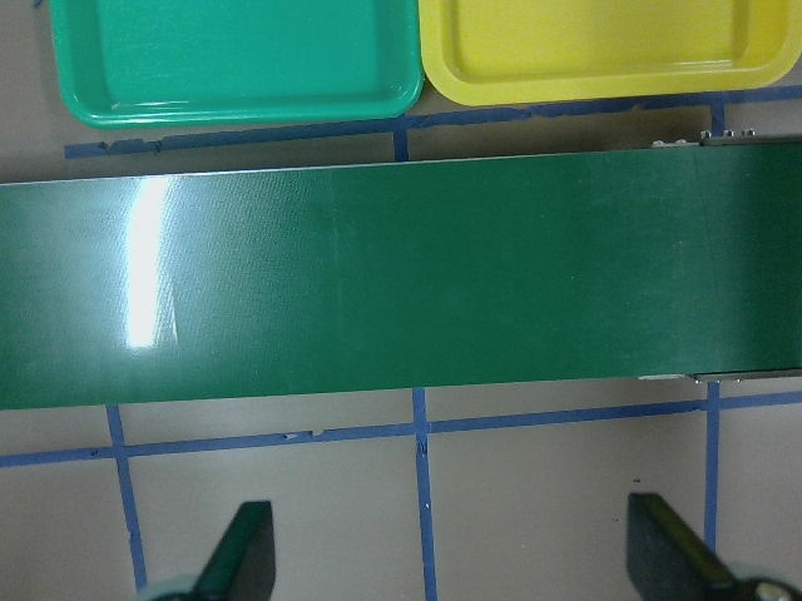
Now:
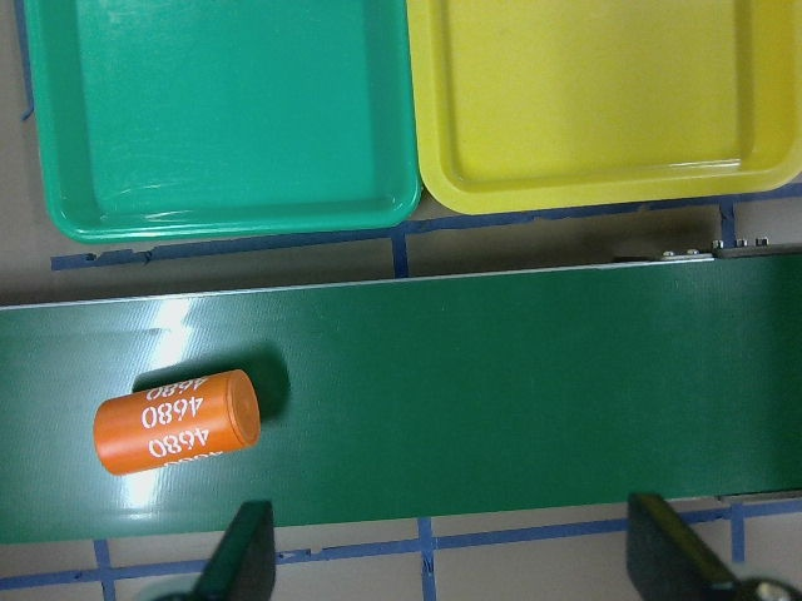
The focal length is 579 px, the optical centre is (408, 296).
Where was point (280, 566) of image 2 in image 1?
[283, 446]
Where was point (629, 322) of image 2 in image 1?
[618, 205]
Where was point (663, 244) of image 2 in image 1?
[654, 137]
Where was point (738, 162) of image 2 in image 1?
[731, 62]
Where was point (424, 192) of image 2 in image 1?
[425, 83]
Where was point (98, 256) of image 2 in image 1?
[110, 144]
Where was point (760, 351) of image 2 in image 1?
[740, 236]
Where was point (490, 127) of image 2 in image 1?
[491, 21]
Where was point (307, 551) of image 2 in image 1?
[309, 433]
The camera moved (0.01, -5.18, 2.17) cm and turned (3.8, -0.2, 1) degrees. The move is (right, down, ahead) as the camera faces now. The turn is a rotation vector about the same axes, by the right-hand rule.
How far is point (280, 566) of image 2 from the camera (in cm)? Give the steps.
Same point in image 1: (283, 446)
Lens distortion: small
With the camera's turn undone = (283, 446) rotated by (-3.8, 0.2, -1) degrees = (286, 490)
Disparity in y = 490 − 566 = -76 px
Pixels from centre = 490 − 296 = 194 px
Depth = (focal length × move down − pixels from centre × move ahead) / disparity = (579 × (-5.18) − 194 × 2.17) / (-76) = (-2999.22 − 420.98) / (-76) = -3420.2 / (-76) = 45.0 cm
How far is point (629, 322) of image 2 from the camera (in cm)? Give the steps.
Same point in image 1: (618, 205)
Lens distortion: small
With the camera's turn undone = (618, 205) rotated by (-3.8, 0.2, -1) degrees = (617, 240)
Disparity in y = 240 − 322 = -82 px
Pixels from centre = 240 − 296 = -56 px
Depth = (focal length × move down − pixels from centre × move ahead) / disparity = (579 × (-5.18) − (-56) × 2.17) / (-82) = (-2999.22 − (-121.52)) / (-82) = -2877.7 / (-82) = 35.1 cm
